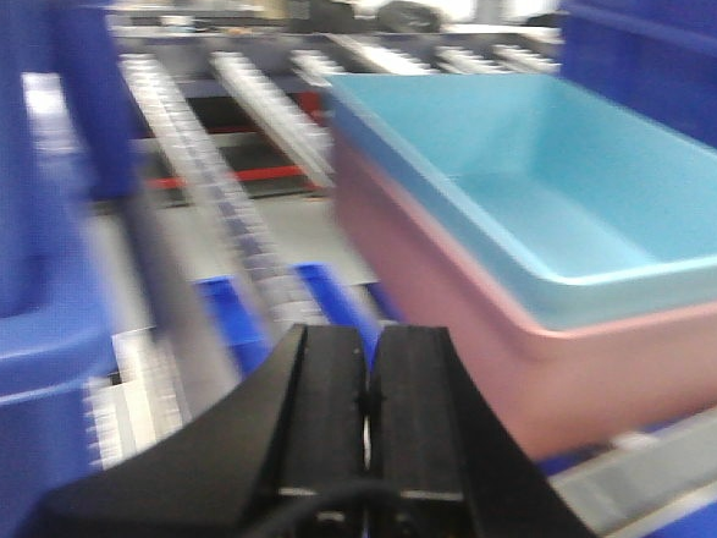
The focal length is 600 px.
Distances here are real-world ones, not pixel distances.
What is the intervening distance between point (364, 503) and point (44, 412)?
14.3 cm

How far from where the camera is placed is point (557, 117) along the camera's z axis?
56.4 centimetres

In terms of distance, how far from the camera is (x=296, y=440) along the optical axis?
86 mm

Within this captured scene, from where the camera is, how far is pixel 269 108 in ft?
2.930

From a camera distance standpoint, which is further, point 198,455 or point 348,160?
point 348,160

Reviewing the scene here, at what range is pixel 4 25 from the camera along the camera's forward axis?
146 mm

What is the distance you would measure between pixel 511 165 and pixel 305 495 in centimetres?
53.1

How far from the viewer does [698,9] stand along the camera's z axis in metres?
0.609

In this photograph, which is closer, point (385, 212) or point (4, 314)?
point (4, 314)

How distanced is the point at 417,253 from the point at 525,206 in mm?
208

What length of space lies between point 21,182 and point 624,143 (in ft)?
1.538

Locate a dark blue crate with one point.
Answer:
[31,217]

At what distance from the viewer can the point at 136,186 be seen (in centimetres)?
56.6

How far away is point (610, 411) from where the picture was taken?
0.332 m

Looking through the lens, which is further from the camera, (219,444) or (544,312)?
(544,312)

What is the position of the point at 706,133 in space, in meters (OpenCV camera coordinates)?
(0.332, -0.129, 0.574)

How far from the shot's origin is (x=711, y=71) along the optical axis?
0.576 meters

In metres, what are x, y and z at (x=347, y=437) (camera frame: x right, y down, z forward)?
(-0.002, 0.024, 0.088)
